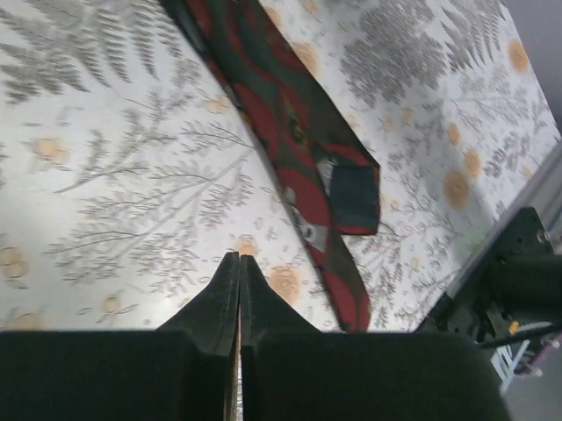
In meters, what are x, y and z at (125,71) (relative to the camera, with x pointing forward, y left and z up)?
(0.221, 0.094, 0.084)

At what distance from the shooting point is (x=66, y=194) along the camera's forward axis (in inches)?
7.75

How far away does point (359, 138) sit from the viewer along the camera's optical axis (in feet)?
1.06

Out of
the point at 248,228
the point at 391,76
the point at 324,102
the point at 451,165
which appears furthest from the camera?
the point at 451,165

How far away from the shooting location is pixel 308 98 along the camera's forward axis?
0.947 ft

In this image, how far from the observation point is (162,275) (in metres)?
0.22

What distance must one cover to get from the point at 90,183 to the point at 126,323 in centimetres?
8.2

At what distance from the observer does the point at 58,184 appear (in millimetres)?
195

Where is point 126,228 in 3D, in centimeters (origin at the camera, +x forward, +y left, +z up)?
(21.3, 9.0, -1.0)

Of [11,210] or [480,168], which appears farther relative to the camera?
[480,168]

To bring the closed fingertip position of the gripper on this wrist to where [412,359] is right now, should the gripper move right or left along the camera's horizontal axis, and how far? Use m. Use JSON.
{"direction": "right", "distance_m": 0.027}

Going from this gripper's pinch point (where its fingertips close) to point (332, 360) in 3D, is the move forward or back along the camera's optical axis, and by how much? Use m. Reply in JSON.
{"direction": "back", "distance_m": 0.115}

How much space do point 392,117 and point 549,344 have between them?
1.030 ft

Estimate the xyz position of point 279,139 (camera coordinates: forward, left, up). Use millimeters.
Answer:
(258, 1, 48)

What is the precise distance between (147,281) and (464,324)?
28.7cm

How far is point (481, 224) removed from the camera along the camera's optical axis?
40.3cm

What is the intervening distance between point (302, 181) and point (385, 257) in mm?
110

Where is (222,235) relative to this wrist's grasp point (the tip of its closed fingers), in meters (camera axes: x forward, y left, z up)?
(0.097, 0.023, 0.004)

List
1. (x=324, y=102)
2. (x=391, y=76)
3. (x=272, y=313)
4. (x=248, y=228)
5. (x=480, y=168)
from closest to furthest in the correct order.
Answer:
(x=272, y=313) → (x=248, y=228) → (x=324, y=102) → (x=391, y=76) → (x=480, y=168)

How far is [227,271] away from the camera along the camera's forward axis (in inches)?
4.84

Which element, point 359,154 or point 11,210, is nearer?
point 11,210

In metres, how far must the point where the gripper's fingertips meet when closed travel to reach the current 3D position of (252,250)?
0.11

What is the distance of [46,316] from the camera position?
0.610 feet

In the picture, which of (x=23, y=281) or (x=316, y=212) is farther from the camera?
(x=316, y=212)

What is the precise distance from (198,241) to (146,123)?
80mm

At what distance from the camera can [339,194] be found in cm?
29.3

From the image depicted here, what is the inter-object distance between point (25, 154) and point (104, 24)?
92 mm
